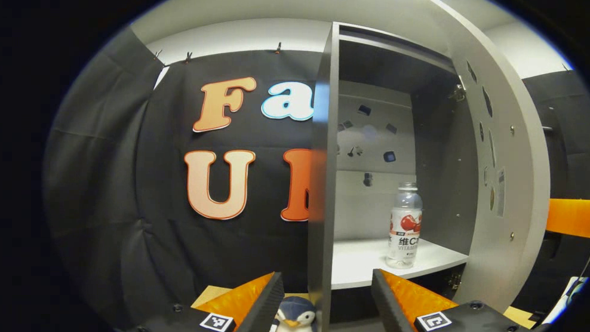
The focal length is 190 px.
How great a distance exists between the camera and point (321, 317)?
0.236 metres

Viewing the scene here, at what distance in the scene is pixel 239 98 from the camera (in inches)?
31.08

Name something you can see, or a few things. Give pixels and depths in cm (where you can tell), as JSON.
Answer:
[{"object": "door", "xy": [506, 166]}, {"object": "white shelf", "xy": [356, 266], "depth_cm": 31.9}, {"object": "cabinet", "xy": [327, 209], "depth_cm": 26.2}]

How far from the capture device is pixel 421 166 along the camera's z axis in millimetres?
543

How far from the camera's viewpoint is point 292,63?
0.839m

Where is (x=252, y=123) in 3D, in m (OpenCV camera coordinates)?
(-0.179, -0.201, 0.760)

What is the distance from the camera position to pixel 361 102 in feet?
2.052

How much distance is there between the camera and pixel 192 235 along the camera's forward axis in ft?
2.260

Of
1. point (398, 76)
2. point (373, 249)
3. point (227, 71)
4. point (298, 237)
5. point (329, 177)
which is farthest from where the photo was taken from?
point (227, 71)

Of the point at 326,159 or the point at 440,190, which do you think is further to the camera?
the point at 440,190

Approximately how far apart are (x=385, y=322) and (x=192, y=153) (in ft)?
2.783

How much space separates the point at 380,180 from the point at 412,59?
44.5 cm

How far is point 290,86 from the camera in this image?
80.6 centimetres

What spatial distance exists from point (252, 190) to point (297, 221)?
21.0cm

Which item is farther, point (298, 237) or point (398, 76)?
point (298, 237)

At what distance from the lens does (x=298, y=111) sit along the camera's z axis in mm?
777

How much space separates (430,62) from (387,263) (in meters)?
0.596

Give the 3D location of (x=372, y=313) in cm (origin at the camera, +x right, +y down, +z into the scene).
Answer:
(18.6, 43.3, 32.0)
